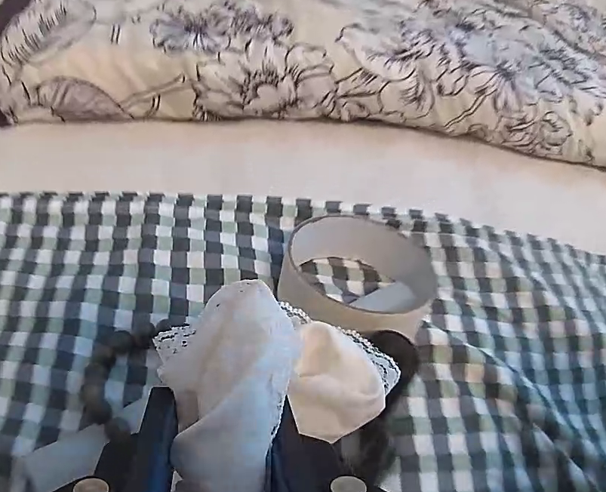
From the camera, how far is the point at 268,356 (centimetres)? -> 10.2 cm or so.
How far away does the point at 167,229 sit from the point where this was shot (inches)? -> About 10.5 in from the camera.
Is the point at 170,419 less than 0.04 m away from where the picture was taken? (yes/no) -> No.
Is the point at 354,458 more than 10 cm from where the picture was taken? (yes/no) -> Yes.
